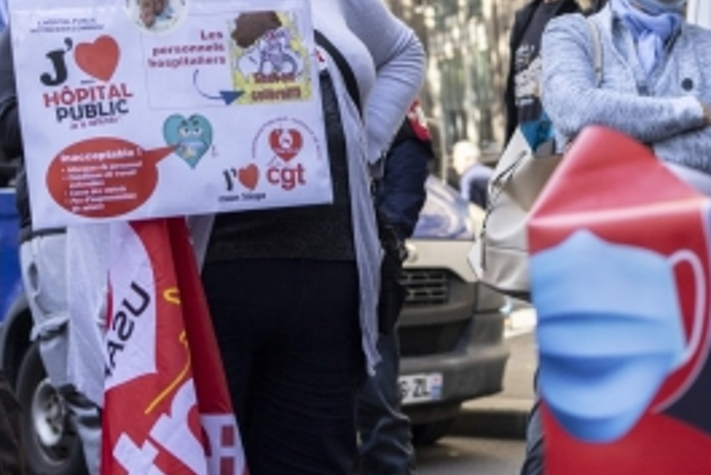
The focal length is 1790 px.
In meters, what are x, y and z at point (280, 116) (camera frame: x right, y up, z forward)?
(-0.13, 0.21, 3.17)

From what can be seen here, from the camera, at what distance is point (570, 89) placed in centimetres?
367

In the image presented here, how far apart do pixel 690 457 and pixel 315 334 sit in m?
1.91

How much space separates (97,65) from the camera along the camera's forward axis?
309cm

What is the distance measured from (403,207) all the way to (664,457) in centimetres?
426

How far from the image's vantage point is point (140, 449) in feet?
10.0

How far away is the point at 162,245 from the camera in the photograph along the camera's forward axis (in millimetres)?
3144

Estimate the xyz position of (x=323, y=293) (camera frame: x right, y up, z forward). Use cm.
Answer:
(-6, -11, 337)

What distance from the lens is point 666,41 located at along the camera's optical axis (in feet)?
12.4

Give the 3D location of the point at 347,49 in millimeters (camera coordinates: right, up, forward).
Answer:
(-15, 359, 3438)

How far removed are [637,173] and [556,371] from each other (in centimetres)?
19

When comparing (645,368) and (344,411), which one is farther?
(344,411)

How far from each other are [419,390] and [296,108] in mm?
4501

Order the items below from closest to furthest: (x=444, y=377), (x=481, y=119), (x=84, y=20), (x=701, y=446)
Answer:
1. (x=701, y=446)
2. (x=84, y=20)
3. (x=444, y=377)
4. (x=481, y=119)

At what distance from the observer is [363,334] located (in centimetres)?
345

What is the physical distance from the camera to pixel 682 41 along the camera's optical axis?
3777 mm

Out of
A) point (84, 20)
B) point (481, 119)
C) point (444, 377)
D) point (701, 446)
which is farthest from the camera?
point (481, 119)

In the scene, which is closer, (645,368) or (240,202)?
(645,368)

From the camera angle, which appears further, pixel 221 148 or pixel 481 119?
pixel 481 119

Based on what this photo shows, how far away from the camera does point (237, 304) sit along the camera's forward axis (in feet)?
10.8

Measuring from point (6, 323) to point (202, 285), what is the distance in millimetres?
4999

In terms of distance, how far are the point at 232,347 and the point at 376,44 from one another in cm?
75

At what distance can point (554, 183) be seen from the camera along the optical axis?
1.62 metres
